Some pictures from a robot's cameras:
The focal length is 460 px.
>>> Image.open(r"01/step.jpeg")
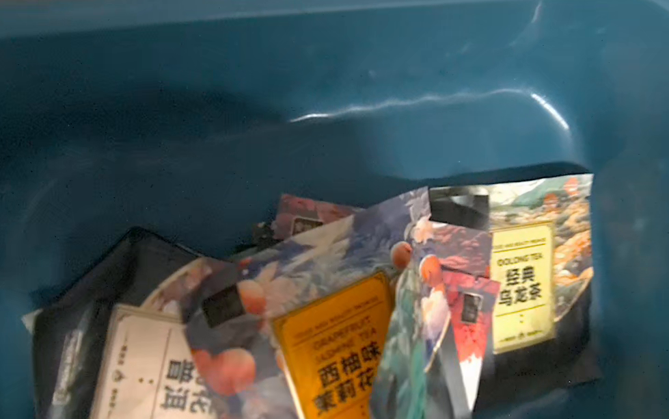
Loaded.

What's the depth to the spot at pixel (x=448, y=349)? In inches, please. About 6.0 in.
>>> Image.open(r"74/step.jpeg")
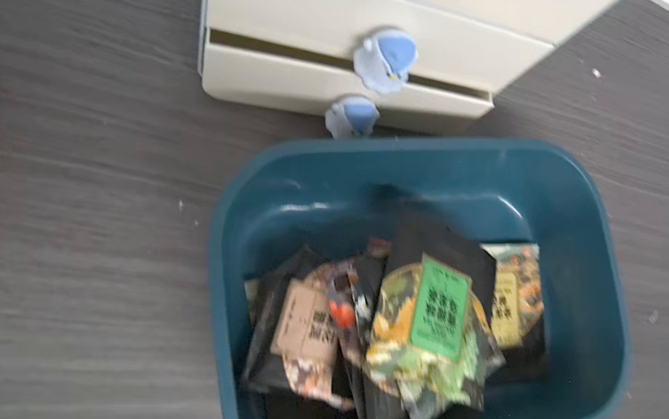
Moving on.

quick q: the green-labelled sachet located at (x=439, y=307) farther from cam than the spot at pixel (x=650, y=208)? Nope.
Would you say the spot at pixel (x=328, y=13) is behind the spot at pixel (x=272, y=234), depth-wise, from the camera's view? Nope.
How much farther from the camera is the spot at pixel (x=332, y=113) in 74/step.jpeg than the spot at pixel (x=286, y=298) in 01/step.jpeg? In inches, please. 5.9 in.
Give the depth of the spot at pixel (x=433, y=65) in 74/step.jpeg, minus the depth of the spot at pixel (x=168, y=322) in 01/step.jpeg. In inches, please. 4.9 in.
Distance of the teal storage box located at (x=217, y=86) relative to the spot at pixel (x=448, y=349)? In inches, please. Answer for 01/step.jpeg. About 4.2 in.
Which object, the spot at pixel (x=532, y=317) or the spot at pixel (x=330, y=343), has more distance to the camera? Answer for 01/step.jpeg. The spot at pixel (x=532, y=317).
